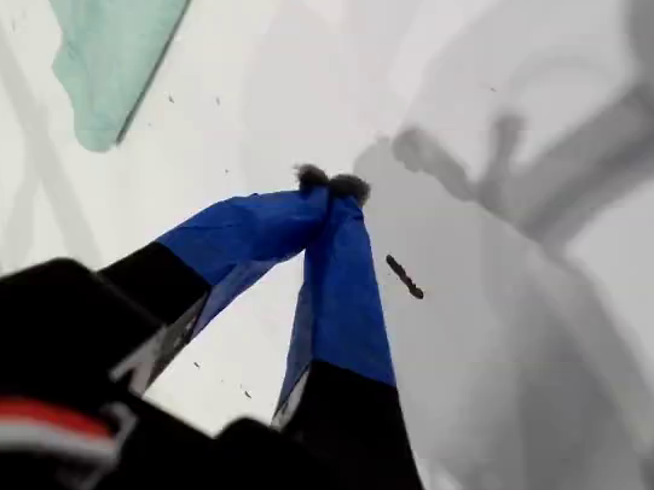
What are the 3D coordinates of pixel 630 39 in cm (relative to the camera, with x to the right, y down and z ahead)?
(7.3, -4.9, 14.5)

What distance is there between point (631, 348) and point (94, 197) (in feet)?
0.95

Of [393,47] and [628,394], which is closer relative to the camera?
[628,394]

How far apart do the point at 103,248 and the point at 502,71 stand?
0.25 m

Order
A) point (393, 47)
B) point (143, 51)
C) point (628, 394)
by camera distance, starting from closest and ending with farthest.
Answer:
point (628, 394) < point (393, 47) < point (143, 51)

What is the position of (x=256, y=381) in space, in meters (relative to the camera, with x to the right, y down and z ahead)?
(-0.030, 0.060, 0.256)

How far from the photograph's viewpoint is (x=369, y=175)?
203 millimetres

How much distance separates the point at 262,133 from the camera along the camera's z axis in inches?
9.37

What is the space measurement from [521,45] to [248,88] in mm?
115

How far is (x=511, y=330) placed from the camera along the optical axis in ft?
0.57

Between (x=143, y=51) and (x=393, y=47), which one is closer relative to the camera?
(x=393, y=47)

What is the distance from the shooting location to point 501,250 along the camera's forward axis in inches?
6.83

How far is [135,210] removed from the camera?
31.1 centimetres

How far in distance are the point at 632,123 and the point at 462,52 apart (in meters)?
0.05

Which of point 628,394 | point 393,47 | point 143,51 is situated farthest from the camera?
point 143,51

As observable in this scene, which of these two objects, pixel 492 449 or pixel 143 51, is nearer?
pixel 492 449

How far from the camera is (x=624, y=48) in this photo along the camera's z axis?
0.15 m

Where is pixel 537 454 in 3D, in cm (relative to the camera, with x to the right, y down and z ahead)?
(6.0, 6.0, 17.3)

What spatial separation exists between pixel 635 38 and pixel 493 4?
0.129 ft

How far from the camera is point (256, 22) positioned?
234 millimetres

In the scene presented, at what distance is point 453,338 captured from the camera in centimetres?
18.7

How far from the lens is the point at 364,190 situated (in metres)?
0.20

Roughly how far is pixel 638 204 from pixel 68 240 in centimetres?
32.8
